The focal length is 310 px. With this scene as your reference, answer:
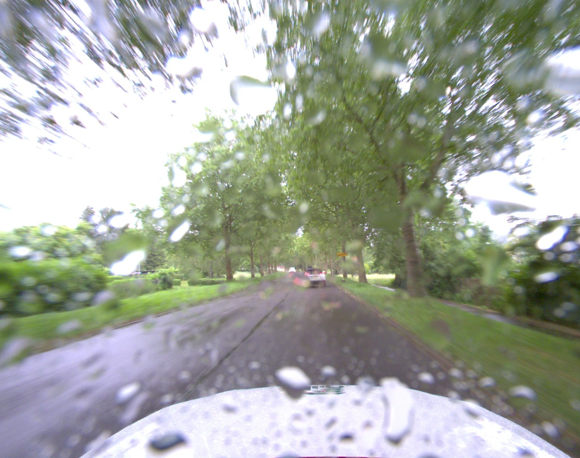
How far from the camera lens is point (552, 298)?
43.1 ft

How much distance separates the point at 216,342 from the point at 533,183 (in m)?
12.0

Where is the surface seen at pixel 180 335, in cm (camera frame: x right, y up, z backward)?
(-255, -249, -733)

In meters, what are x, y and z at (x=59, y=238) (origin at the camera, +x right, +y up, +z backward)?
(-17.56, -0.85, -25.55)

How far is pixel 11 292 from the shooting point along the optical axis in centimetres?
1468

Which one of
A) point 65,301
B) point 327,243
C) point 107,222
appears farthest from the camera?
point 107,222

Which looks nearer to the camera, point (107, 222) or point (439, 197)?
point (439, 197)

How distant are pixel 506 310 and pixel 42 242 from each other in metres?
32.0

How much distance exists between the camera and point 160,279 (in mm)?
42041

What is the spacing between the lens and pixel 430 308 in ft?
31.7

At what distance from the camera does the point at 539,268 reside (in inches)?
478

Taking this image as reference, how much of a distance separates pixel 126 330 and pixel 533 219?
49.8 ft

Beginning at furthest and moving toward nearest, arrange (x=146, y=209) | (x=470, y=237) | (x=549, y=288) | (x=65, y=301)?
1. (x=470, y=237)
2. (x=146, y=209)
3. (x=65, y=301)
4. (x=549, y=288)

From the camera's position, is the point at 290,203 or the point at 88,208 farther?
the point at 88,208

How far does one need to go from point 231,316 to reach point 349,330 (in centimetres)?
440

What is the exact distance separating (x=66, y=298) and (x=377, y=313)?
669 inches

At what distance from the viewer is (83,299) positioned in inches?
738

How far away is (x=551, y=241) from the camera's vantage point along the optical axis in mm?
11931

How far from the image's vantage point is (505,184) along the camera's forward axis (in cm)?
1001

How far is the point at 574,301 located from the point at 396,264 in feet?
65.3

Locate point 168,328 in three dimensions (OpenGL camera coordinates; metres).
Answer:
(-3.17, -2.62, -8.27)

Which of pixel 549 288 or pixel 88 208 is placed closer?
pixel 549 288

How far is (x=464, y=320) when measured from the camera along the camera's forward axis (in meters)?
7.49
